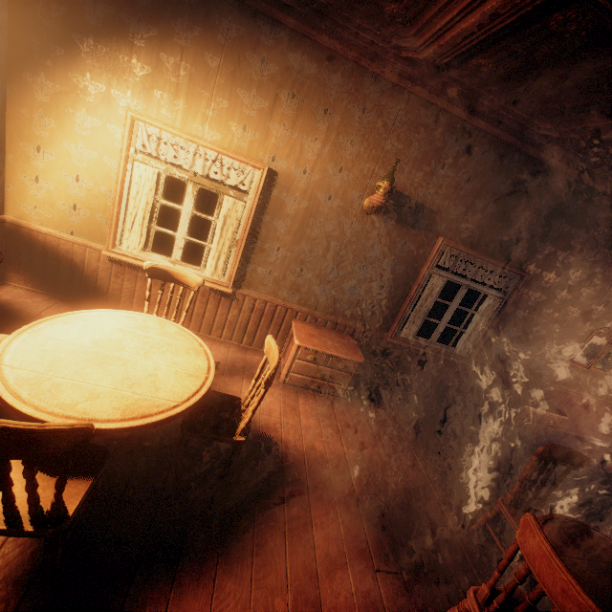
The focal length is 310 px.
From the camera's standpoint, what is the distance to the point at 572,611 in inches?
57.5

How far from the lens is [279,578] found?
2115 mm

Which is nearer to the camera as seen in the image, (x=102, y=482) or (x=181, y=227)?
(x=102, y=482)

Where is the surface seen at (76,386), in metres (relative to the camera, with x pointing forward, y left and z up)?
(1.94, 1.45, -0.51)

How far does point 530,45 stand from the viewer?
7.63ft

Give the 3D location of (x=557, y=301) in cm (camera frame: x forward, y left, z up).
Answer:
(482, -397, 7)

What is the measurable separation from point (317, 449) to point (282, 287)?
6.89 feet

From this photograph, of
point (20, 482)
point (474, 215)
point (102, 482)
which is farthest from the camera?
point (474, 215)

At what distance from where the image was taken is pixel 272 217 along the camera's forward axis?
3.87 meters

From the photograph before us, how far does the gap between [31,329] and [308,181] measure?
305 cm

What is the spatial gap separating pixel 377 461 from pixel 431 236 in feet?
9.65

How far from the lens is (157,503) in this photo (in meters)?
2.25

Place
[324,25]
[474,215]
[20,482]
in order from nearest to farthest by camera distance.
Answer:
[20,482]
[324,25]
[474,215]

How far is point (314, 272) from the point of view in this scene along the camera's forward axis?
13.8ft

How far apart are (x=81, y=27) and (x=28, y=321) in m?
3.05

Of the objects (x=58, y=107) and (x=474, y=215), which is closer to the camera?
(x=58, y=107)

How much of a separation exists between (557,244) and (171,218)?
610 centimetres

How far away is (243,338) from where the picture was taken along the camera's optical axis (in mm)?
4473

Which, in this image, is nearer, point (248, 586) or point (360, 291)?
point (248, 586)

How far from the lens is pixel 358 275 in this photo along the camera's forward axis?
4.30 meters

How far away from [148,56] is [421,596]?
5425mm

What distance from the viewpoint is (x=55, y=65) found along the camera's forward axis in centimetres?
307

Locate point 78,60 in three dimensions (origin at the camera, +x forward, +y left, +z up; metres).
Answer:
(3.07, 2.28, 2.46)
